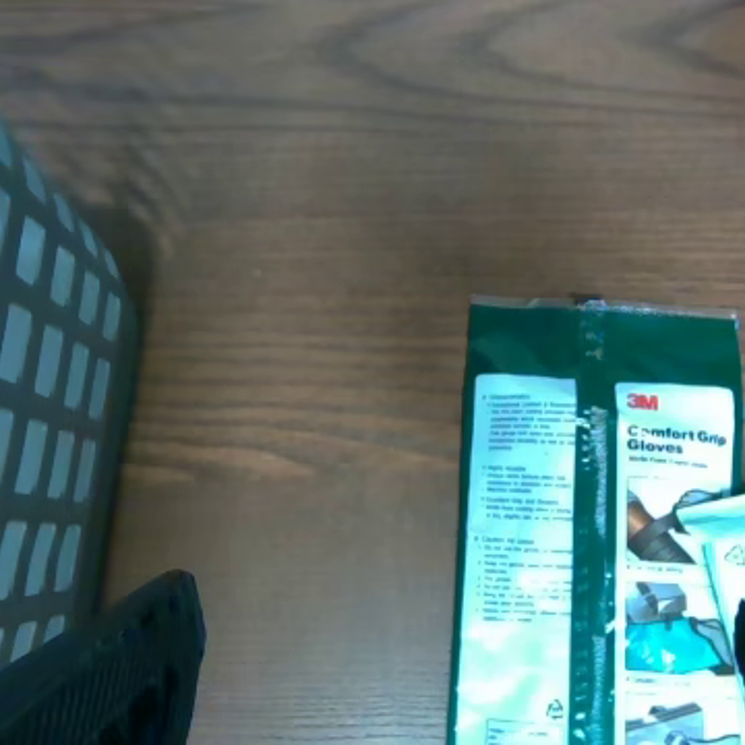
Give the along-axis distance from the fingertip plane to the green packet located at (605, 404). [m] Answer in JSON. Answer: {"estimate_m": 0.221}
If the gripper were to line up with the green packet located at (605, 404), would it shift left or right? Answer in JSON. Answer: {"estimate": "right"}
